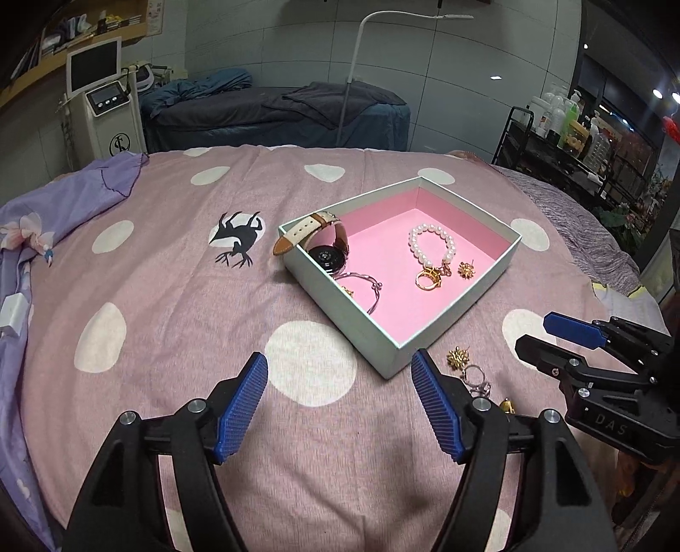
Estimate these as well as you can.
Distance of the dark couch near [276, 111] from the lens? In cm, please. No need to be exact. Leave out the unit.
77
Of the watch near [327, 255] and the pale green box near [340, 306], which sits deeper in the scene?
watch
Could you figure out which of the spot at pixel [352, 83] and the gold flower earring near [466, 270] is farther away?
spot at pixel [352, 83]
Report the depth value at the spot at pixel [408, 469]. In cm, please. No need to be exact. Leave out the unit.
13
What distance separates the spot at pixel [314, 479] from the camera? In cm, please. No need to be exact. Leave out the unit.
12
Taking depth into account, what's the distance between the dark couch near [276, 111] and the gold flower earring near [466, 270]? In cm, please. No need to be exact. Leave out the unit.
89
Is the spot at pixel [257, 204] nearer to the point the photo was taken from than the spot at pixel [167, 142]? Write 1 for yes and 0 for no.
1
Can you tell if the spot at pixel [170, 371] is closer to the camera than the spot at pixel [130, 171]? Write 1 for yes and 0 for no.
1
